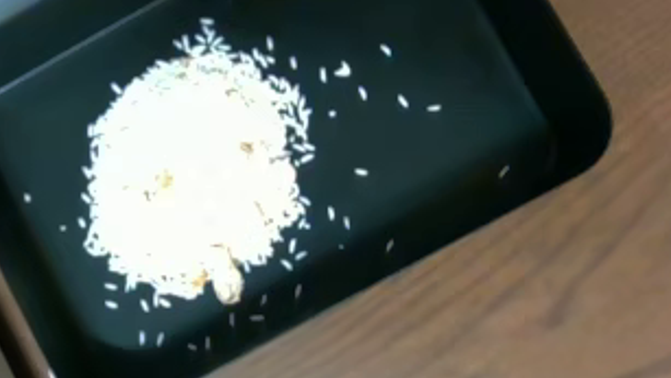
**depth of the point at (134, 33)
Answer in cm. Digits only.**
35.7

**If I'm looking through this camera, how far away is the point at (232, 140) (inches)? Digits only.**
13.8

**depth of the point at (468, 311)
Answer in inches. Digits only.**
13.7

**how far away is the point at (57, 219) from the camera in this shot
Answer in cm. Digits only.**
34.1

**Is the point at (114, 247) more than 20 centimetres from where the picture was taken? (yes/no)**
yes

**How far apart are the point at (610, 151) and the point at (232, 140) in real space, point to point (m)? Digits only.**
0.182

